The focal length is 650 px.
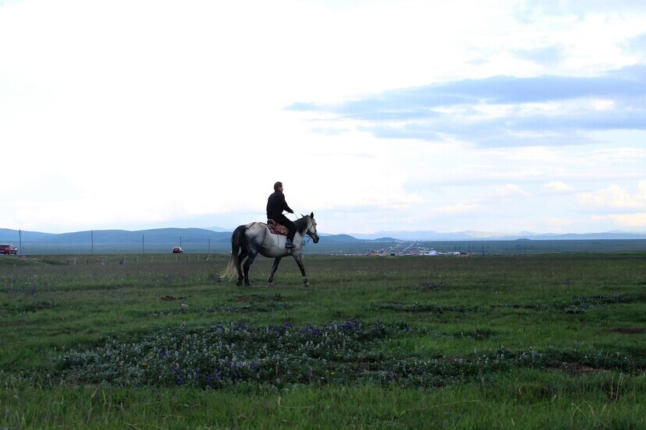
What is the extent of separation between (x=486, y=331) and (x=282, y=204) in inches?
504

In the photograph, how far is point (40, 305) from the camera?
60.9ft

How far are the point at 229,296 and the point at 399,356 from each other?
33.6 ft

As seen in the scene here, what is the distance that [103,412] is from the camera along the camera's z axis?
6.97 metres

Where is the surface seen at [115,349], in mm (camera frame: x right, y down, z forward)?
(-3642, 2361, 11386)

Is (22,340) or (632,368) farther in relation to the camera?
(22,340)

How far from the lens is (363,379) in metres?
9.28

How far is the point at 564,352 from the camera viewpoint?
36.0 feet

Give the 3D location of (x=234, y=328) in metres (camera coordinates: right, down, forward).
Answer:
(-1.74, 2.23, 12.77)

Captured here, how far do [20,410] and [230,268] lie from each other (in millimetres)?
18146

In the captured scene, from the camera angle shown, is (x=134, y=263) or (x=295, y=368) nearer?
(x=295, y=368)

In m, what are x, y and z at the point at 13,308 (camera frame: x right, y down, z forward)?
(-8.49, 2.58, 17.82)

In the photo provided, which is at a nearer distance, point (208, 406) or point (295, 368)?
point (208, 406)

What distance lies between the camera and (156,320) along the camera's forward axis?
1481cm

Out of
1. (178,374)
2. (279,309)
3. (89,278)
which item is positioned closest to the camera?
(178,374)

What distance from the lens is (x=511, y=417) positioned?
701 centimetres

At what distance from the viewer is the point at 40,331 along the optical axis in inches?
542

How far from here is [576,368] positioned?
33.6 feet

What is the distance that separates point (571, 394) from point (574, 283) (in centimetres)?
1959

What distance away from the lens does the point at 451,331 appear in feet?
43.4

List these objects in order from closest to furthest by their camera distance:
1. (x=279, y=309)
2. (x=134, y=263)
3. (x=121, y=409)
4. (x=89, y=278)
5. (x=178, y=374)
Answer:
(x=121, y=409) < (x=178, y=374) < (x=279, y=309) < (x=89, y=278) < (x=134, y=263)

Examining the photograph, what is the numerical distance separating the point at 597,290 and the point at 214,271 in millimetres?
23190

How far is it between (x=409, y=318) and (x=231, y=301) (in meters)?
5.82
